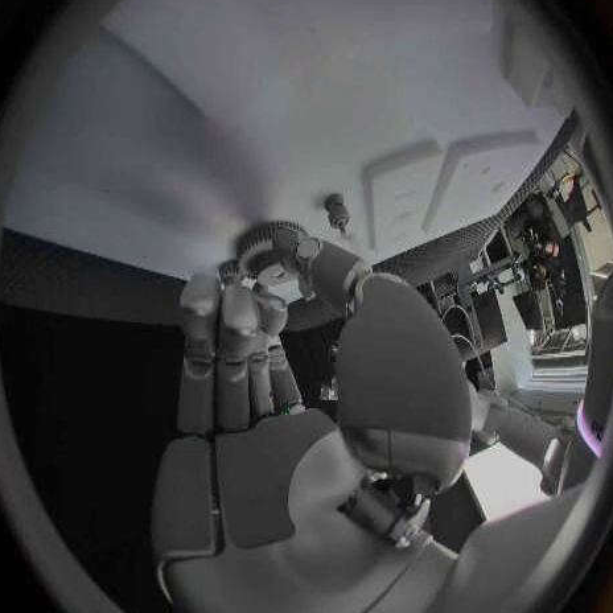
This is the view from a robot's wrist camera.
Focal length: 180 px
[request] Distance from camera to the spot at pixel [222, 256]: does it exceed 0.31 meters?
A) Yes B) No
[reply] B
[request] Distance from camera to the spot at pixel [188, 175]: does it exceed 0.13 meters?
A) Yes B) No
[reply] B
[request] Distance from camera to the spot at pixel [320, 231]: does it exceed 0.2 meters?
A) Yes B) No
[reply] B
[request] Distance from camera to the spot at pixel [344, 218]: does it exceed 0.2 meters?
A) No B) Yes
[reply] A
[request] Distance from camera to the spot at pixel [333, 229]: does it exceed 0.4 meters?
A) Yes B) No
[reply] B
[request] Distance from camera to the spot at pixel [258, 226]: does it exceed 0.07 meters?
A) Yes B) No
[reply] A
